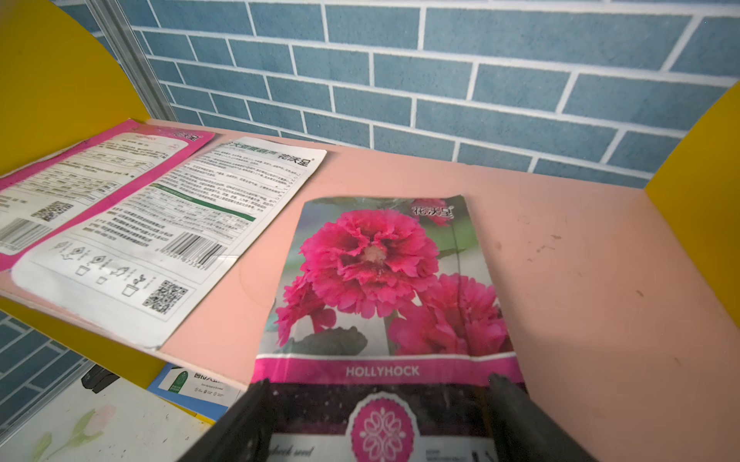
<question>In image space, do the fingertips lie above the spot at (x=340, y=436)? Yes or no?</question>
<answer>Yes.</answer>
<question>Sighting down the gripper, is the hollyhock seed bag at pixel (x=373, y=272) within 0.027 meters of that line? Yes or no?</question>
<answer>yes</answer>
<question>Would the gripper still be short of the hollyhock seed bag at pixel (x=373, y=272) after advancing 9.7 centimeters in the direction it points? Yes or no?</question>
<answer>no</answer>
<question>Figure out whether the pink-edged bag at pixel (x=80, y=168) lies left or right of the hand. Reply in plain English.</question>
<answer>The pink-edged bag at pixel (x=80, y=168) is positioned to the gripper's left.</answer>
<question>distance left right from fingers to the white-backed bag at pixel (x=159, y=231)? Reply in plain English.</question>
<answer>The lateral shift required before the jaws line up with the white-backed bag at pixel (x=159, y=231) is 14.0 centimeters to the left.</answer>
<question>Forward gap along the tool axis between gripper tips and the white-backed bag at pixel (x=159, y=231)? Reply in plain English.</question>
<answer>In the pointing direction, the distance still to close between the jaws and the white-backed bag at pixel (x=159, y=231) is 8.9 centimeters.</answer>
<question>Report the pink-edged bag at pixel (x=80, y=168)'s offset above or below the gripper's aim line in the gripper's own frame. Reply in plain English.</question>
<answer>The up/down move of the end effector in its own frame that lines it up with the pink-edged bag at pixel (x=80, y=168) is 4.0 centimeters up.</answer>
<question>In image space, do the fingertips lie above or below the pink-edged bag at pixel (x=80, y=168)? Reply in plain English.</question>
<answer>In the frame, the fingertips are below the pink-edged bag at pixel (x=80, y=168).</answer>
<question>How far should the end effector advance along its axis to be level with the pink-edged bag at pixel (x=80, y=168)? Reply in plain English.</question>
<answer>In the gripper's forward direction, the gap from the tips to the pink-edged bag at pixel (x=80, y=168) measures 15.6 centimeters.</answer>
